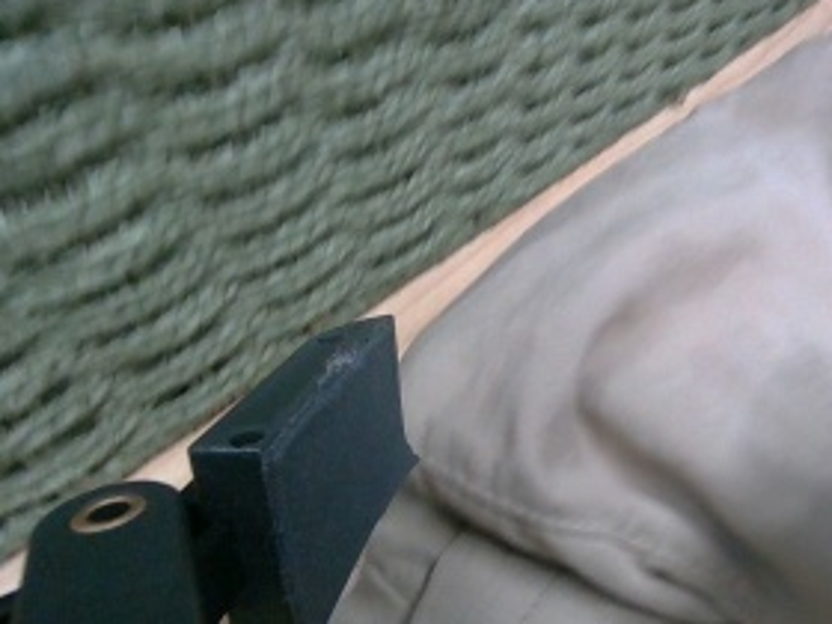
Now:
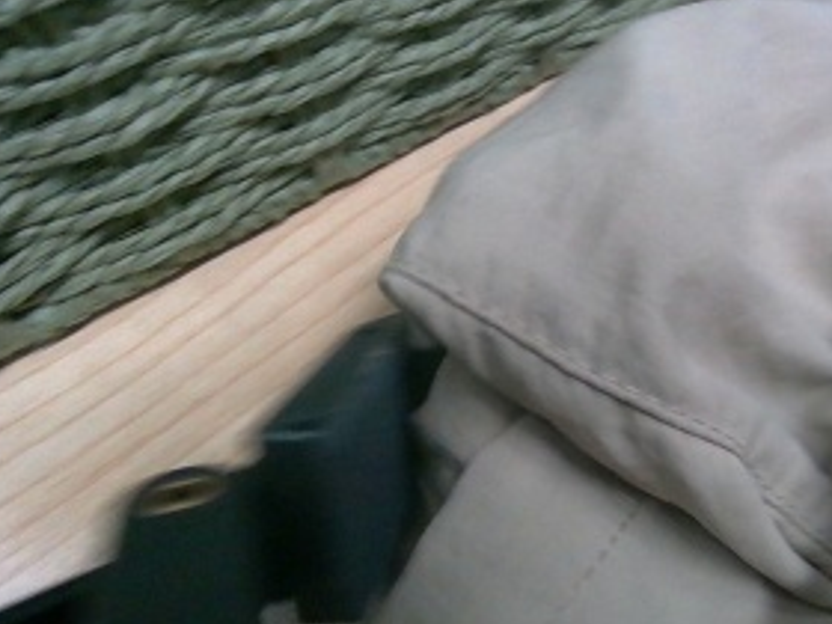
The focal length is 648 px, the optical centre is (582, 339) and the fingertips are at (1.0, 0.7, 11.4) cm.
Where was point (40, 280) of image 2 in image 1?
[112, 443]
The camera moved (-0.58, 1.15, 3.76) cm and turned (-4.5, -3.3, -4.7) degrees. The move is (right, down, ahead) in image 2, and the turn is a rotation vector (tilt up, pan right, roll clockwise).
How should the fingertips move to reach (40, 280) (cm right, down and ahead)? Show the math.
Match in image 1: (112, 443)
Lens distortion: small
Without the rotation = (112, 443) rotated by (4.5, 3.3, 4.7) degrees = (165, 353)
Disparity in x = 165 - 40 = 125 px
Pixels from centre = 165 - 582 = -417 px
Depth = (focal length * move right - pixels from centre * move ahead) / disparity = (648 * (-0.58) - (-417) * 3.76) / 125 = (-375.84 - (-1567.92)) / 125 = 1192.08 / 125 = 9.5 cm
Right of the camera = (x - centre x) * depth / focal length = (40 - 582) * 9.5 / 648 = -7.9 cm
Down from the camera = (y - centre y) * depth / focal length = (280 - 339) * 9.5 / 648 = -0.9 cm
Offset = (right, down, depth) - fingertips = (-7.9, -0.9, 9.5) - (1.0, 0.7, 11.4) = (-8.9, -1.6, -1.9) cm
Between the fingers? no
